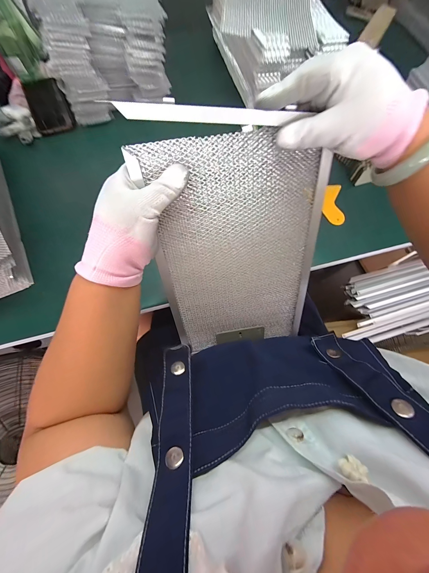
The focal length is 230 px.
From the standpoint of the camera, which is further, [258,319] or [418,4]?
[418,4]

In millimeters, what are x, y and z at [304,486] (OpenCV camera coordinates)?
(57, 127, 147)

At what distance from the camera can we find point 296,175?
0.252 meters

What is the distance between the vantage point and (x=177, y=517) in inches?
5.83

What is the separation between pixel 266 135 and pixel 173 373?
254mm

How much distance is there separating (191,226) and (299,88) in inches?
6.11

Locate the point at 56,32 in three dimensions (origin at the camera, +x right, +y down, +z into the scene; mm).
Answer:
(-270, -432, 395)

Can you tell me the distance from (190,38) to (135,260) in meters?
0.747

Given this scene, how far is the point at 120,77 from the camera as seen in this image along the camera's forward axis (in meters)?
0.499

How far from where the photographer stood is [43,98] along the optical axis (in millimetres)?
660

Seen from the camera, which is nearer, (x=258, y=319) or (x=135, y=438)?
(x=135, y=438)

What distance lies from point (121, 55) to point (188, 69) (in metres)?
0.273

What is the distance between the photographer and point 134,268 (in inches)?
9.31

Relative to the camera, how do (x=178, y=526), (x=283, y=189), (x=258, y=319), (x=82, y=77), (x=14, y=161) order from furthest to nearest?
(x=14, y=161)
(x=82, y=77)
(x=258, y=319)
(x=283, y=189)
(x=178, y=526)

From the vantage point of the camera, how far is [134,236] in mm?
212

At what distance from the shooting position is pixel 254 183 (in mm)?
249

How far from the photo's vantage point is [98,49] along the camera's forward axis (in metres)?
0.449

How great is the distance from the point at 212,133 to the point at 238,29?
46.3cm

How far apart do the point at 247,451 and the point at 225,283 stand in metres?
0.199

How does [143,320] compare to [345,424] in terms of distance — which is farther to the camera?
[143,320]

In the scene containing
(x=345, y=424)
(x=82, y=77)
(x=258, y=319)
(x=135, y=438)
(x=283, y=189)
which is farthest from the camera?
(x=82, y=77)

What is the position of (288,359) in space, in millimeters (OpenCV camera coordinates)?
(83, 82, 259)

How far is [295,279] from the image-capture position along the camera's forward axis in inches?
13.49
